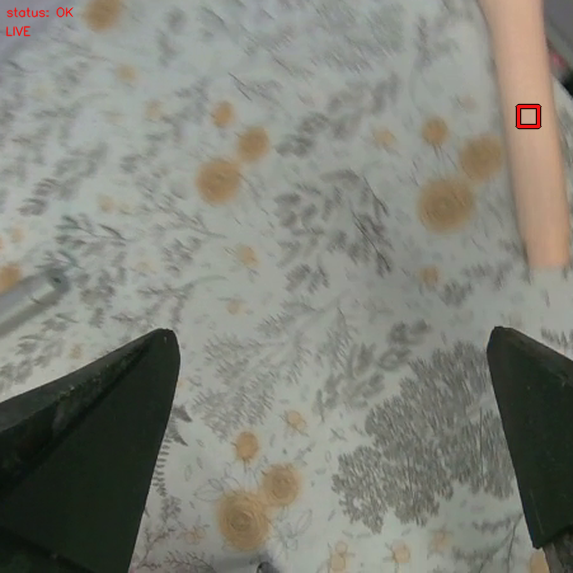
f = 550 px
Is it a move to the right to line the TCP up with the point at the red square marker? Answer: Yes.
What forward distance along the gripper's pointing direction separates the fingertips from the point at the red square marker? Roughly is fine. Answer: 226 mm.
